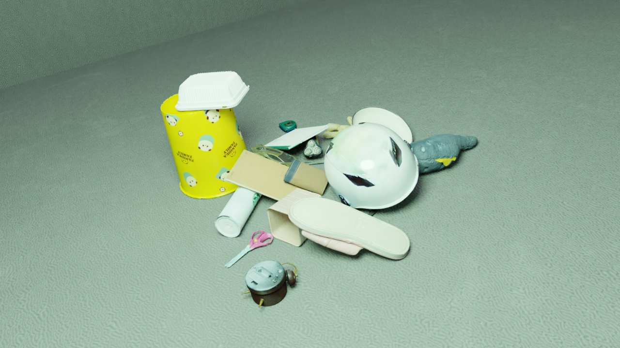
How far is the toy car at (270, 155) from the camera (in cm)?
131.4
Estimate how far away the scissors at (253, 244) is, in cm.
104.0
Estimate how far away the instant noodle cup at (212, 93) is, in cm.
116.1
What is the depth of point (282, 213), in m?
1.015
